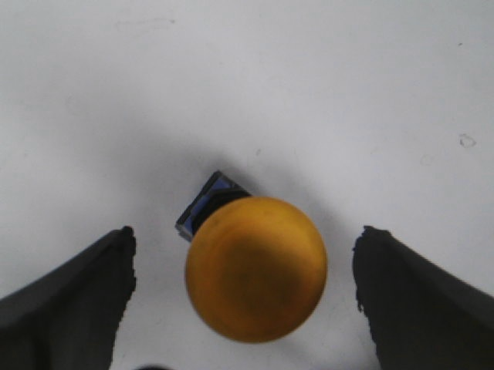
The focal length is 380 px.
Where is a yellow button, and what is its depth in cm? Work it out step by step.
Position in the image: (256, 267)
Edges: (216, 332), (276, 199)
Apparent size = √((276 − 216)² + (332 − 199)²) = 146 px
Physical size ≈ 3.8 cm
Depth = focal length × physical size / apparent size = 380 × 3.8 / 146 = 9.9 cm
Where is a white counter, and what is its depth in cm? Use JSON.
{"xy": [309, 92], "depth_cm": 17.9}
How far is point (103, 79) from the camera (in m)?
0.164
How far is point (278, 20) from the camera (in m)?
0.175
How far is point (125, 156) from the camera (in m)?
0.167
